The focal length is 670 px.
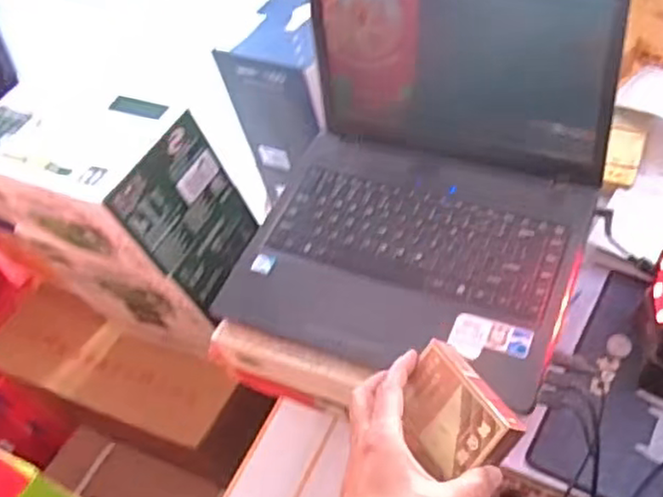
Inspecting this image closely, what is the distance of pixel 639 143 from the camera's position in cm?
76.8

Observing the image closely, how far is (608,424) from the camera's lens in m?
0.617

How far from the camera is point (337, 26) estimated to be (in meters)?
1.243

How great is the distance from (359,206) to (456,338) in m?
0.192

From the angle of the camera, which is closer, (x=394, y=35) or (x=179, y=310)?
(x=179, y=310)

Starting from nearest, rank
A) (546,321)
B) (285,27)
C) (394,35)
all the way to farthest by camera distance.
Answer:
1. (546,321)
2. (285,27)
3. (394,35)

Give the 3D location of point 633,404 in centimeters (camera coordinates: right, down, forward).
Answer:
(29.2, 15.2, 61.9)

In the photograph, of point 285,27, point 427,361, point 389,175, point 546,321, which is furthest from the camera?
point 285,27

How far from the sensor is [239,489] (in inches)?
36.93

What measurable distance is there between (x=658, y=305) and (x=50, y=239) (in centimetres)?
79.1

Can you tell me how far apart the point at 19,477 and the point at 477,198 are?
1.621 feet

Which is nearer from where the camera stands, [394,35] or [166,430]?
[166,430]

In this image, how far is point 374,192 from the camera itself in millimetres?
733

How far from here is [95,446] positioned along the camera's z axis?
132.1 cm

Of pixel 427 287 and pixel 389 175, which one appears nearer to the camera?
pixel 427 287

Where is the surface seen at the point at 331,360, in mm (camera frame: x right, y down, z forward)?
(3, 108, 670)

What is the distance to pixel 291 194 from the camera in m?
0.764

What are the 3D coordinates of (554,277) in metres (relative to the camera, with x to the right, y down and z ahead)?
(0.213, 0.028, 0.618)

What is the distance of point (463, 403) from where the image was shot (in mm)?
436

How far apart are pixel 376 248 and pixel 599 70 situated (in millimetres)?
283

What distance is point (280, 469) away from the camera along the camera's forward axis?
912 mm

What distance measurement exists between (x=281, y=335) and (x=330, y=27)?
74.0cm

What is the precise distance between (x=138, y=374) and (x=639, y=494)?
0.861 meters
